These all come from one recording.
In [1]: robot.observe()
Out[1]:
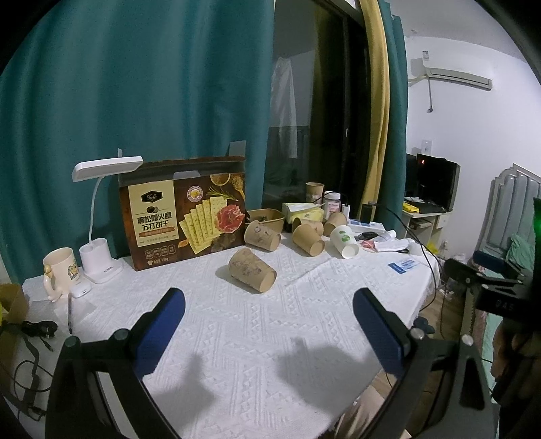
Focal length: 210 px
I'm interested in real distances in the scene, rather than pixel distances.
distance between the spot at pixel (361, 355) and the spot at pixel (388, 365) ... 26.8 centimetres
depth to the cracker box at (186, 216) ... 48.5 centimetres
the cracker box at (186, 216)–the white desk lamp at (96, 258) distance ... 26.9 centimetres
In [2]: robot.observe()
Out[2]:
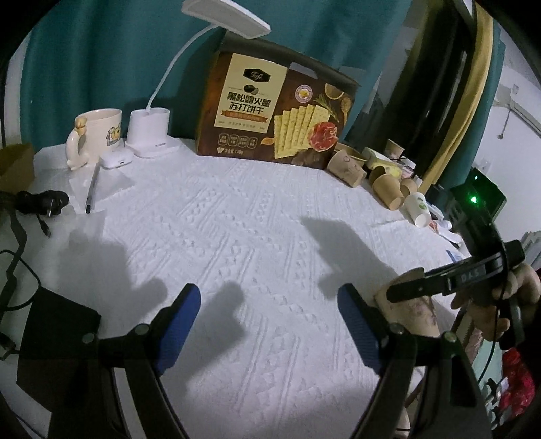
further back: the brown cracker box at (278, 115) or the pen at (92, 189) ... The brown cracker box
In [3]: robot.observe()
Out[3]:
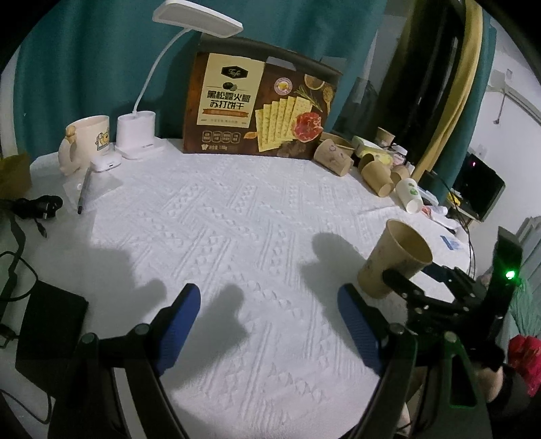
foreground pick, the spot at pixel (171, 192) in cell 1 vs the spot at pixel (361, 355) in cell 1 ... The spot at pixel (361, 355) in cell 1
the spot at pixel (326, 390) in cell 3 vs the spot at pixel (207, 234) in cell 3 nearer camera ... The spot at pixel (326, 390) in cell 3
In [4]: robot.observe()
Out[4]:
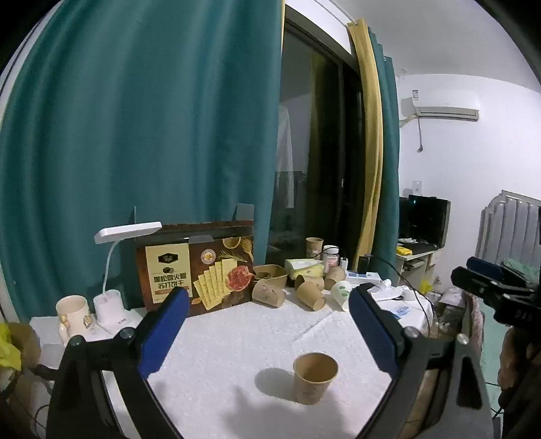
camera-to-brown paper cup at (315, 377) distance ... 30.1 centimetres
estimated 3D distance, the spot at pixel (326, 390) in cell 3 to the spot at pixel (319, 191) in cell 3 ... 34.7 centimetres
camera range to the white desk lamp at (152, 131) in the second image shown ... 32.4 centimetres
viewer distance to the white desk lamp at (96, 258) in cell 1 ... 38.2 centimetres
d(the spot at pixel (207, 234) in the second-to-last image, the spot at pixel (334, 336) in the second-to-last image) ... 18.2 centimetres
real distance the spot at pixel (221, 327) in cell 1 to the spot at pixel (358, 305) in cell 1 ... 28.6 centimetres
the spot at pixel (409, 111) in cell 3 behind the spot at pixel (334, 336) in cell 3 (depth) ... 69.3 centimetres
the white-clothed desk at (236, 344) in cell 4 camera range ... 43.0 centimetres
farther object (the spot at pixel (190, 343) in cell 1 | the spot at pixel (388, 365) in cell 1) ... The spot at pixel (190, 343) in cell 1
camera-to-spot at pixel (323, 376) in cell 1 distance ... 23.5 centimetres
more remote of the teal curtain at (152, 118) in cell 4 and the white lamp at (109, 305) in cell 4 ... The teal curtain
